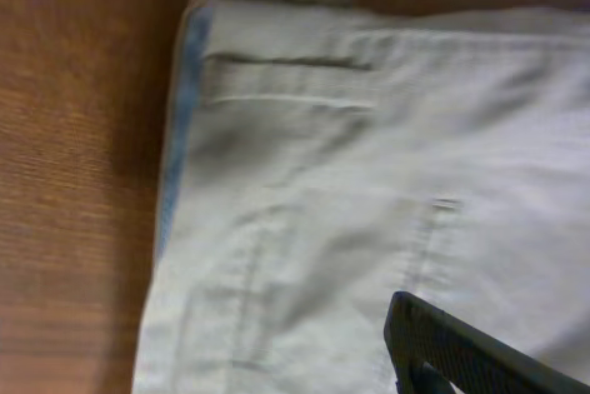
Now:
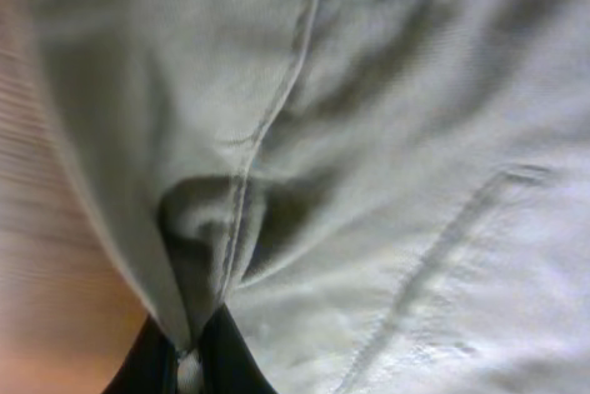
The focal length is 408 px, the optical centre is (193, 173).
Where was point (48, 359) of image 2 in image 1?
out of view
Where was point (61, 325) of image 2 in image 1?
out of view
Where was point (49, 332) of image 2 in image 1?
out of view
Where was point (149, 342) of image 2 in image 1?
on the gripper
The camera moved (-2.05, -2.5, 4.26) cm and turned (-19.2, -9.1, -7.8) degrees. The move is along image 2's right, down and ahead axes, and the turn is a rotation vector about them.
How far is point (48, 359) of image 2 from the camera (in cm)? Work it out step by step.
In image 1: out of view, so can't triangulate
Depth by eye ~ 15.4 cm
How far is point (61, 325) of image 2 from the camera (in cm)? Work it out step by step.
In image 1: out of view, so can't triangulate
Depth by eye ~ 14.3 cm
